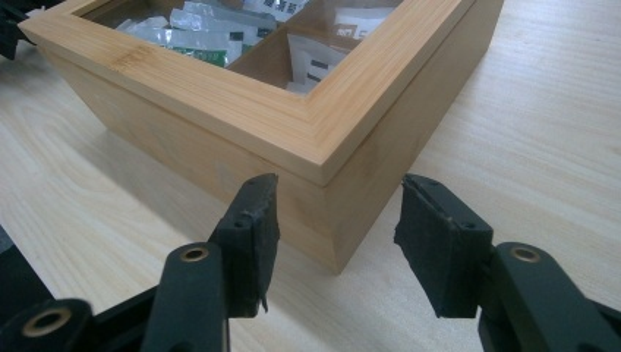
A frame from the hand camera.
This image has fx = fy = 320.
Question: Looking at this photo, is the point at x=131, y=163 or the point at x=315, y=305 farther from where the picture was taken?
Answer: The point at x=131, y=163.

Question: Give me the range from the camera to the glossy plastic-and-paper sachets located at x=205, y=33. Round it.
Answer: 18 cm.

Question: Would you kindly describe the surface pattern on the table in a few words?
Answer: Pale wood grain

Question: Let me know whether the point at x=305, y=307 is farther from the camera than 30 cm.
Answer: Nope.

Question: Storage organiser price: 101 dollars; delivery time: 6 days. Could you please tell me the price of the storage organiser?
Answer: 101 dollars

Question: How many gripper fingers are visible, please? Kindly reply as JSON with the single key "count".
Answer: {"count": 2}

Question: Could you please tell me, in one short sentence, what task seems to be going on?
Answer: A robotic gripper seems to be reaching for the corner of a box.

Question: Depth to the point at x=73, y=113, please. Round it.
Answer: 28 cm.

